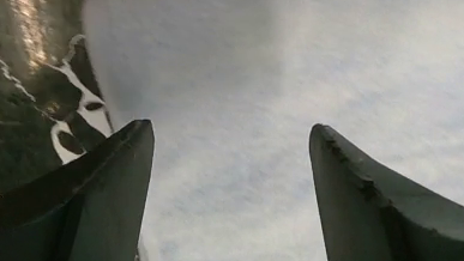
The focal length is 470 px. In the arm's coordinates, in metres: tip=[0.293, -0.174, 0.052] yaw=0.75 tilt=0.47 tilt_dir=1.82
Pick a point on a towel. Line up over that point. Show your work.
Towel: at (457, 48)
Going straight down, the gripper lands at: (212, 94)
Error right in the image ≈ 0.106 m
Error up in the image ≈ 0.008 m
Image right, in the arm's axes = (cos(yaw), sin(yaw)) = (cos(0.75), sin(0.75)) = (0.732, 0.682)
Image up, in the arm's axes = (-sin(yaw), cos(yaw)) = (-0.682, 0.732)
Move = error right · image right + error up · image up = 0.106 · (0.732, 0.682) + 0.008 · (-0.682, 0.732) = (0.072, 0.078) m
Goal = tip + move = (0.293, -0.174) + (0.072, 0.078) = (0.365, -0.096) m
Distance to move = √(0.072² + 0.078²) = 0.106 m
Already lined up (within 0.02 m)? 0.106 ≥ 0.02, so no
